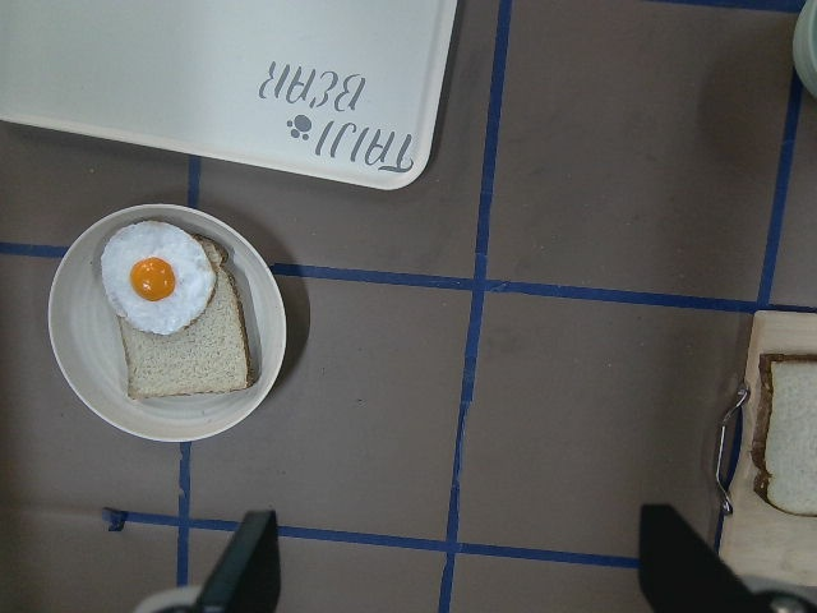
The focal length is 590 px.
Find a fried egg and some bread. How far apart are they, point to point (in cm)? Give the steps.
Fried egg: pixel (157, 268), depth ≈ 47.4 cm
Bread: pixel (784, 446), depth ≈ 48.6 cm
Offset in the image plane ≈ 53.3 cm
Depth offset = 48.6 - 47.4 = 1.2 cm
Total distance = √(offset in the image plane² + depth offset²) = √(53.3² + 1.2²) = 53.3 cm
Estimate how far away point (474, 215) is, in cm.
49.0
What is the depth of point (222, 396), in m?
0.516
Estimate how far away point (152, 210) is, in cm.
47.4
